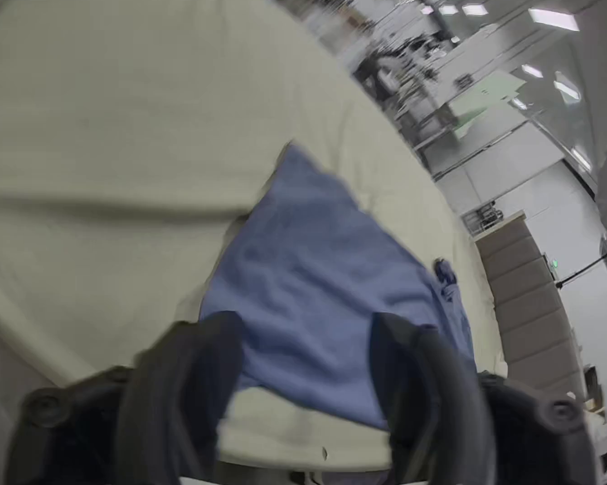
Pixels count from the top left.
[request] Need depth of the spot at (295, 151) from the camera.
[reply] Around 33.9 cm.
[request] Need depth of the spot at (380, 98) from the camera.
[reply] Around 349.4 cm.
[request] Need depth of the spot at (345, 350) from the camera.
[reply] Around 26.1 cm.
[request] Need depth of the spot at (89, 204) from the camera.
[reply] Around 13.5 cm.
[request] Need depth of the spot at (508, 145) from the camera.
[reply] Around 258.0 cm.
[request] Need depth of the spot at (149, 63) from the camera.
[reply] Around 20.2 cm.
